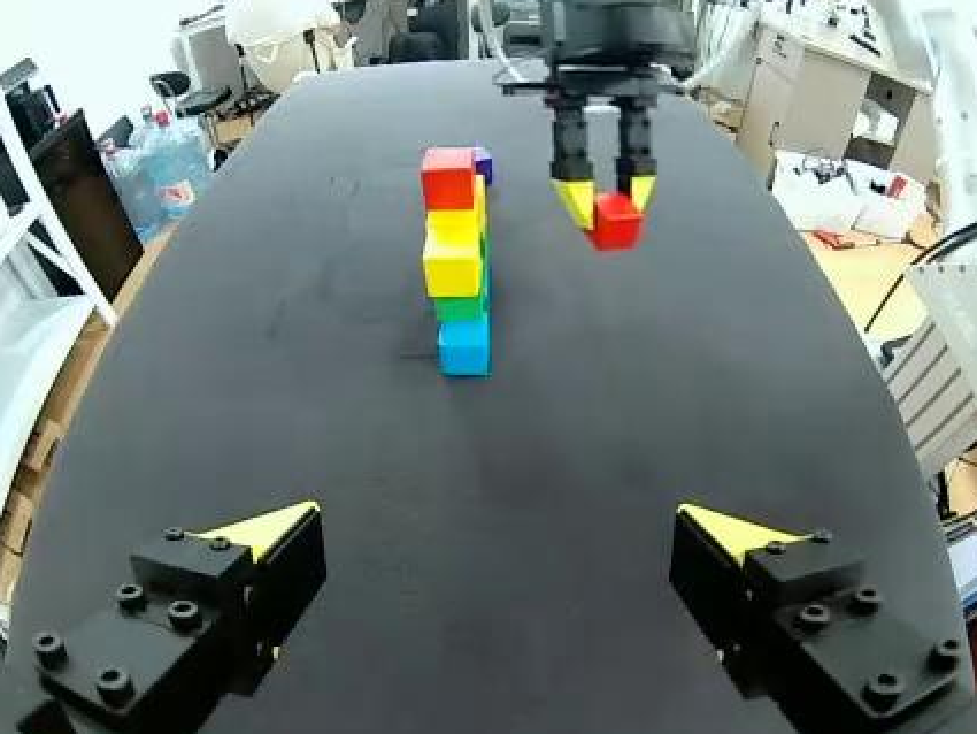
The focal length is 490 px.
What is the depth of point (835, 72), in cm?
143.7
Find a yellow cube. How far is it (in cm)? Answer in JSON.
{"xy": [451, 249], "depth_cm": 27.7}
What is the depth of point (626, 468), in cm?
28.2
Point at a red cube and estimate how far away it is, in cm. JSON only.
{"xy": [451, 173], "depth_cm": 28.0}
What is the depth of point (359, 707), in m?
0.19
